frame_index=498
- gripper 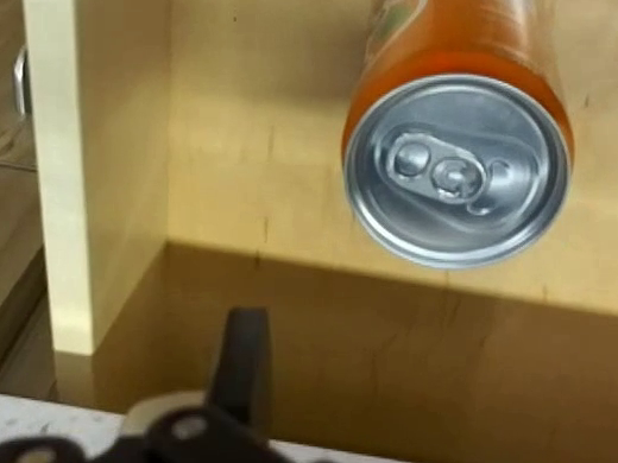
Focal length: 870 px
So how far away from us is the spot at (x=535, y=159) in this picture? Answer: 20.2 centimetres
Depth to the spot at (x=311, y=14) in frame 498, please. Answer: 30.3 centimetres
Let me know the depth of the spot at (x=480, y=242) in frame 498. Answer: 21.5 centimetres
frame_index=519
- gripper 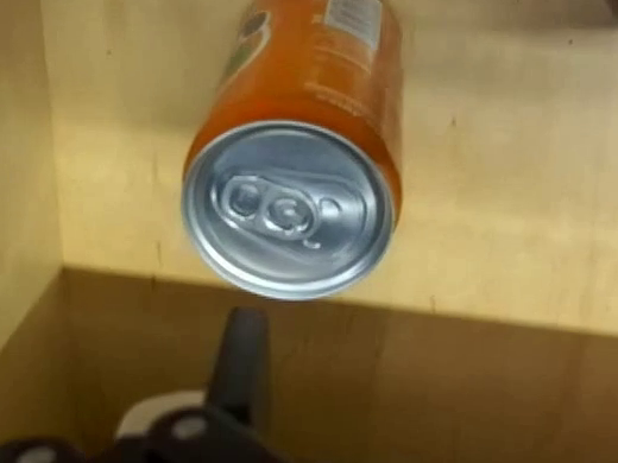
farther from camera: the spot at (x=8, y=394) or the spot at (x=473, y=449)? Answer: the spot at (x=473, y=449)
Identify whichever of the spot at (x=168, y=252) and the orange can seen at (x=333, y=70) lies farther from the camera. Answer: the spot at (x=168, y=252)
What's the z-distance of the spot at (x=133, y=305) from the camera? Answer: 37.6 centimetres
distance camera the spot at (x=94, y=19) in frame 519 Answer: 31.1 centimetres
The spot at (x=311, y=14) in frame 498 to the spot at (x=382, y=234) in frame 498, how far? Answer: 11.5 centimetres
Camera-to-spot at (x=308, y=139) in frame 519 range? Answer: 20.5 centimetres
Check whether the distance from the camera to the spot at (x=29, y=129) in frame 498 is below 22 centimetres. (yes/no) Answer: no
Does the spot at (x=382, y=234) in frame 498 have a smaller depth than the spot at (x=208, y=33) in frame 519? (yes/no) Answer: yes
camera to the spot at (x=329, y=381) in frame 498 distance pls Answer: 38.5 centimetres
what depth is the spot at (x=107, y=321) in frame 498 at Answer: 29.7 centimetres
